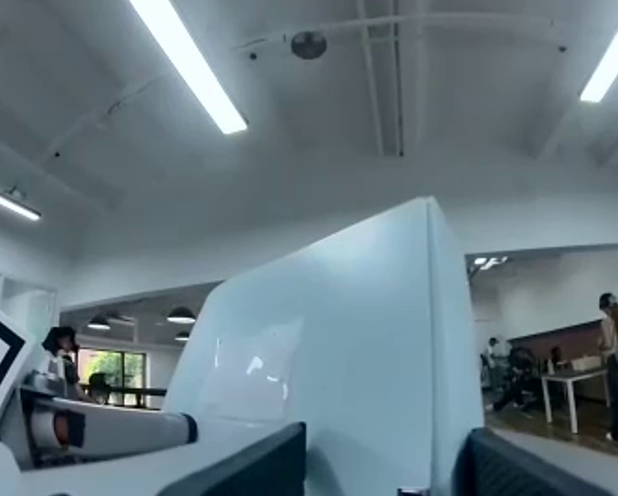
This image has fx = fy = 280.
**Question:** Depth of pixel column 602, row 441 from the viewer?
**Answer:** approximately 1.452 m

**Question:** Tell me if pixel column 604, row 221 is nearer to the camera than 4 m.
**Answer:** yep

